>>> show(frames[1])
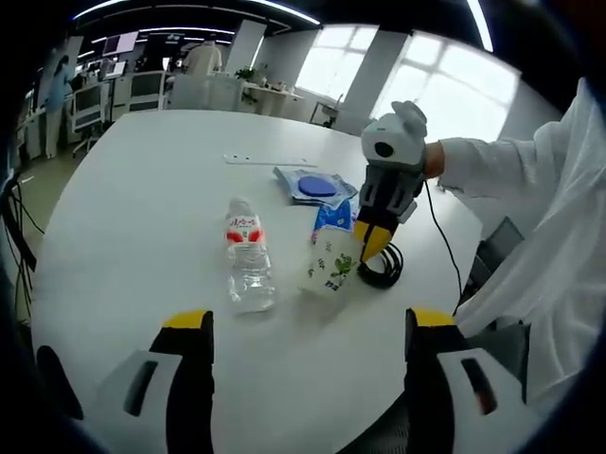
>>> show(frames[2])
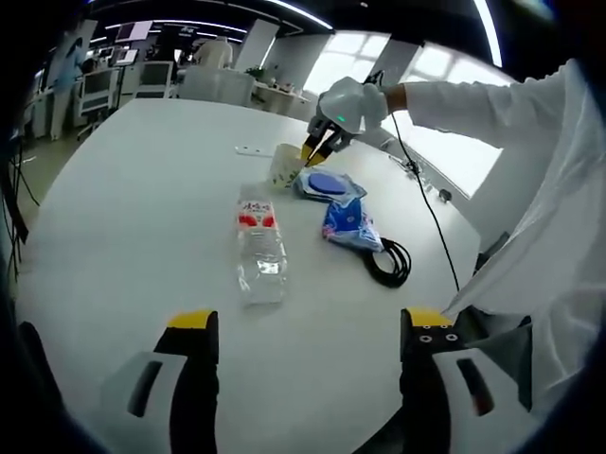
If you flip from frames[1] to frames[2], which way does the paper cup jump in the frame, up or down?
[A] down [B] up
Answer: B
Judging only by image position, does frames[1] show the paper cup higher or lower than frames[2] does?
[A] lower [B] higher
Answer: A
